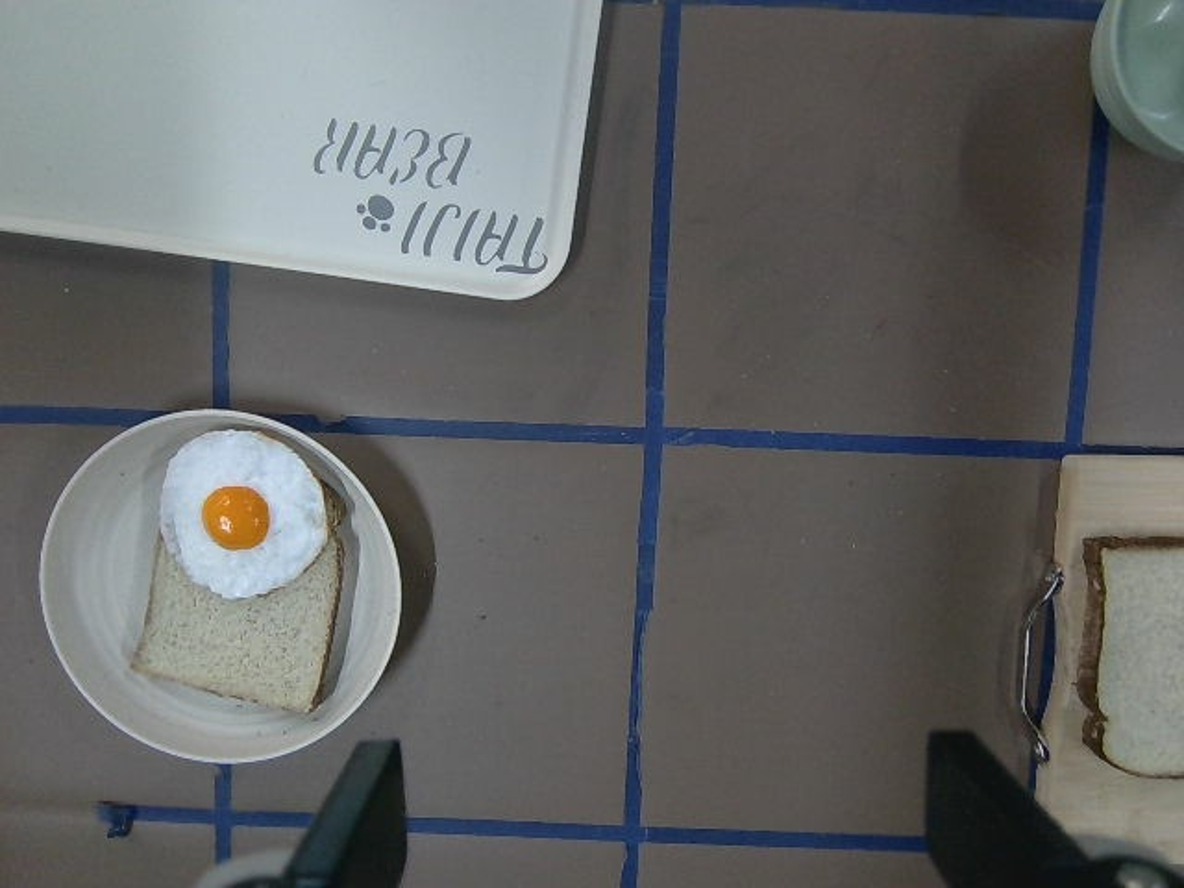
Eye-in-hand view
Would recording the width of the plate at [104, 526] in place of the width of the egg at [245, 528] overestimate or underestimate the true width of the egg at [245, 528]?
overestimate
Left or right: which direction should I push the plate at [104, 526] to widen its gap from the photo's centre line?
left
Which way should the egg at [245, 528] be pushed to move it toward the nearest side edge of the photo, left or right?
left
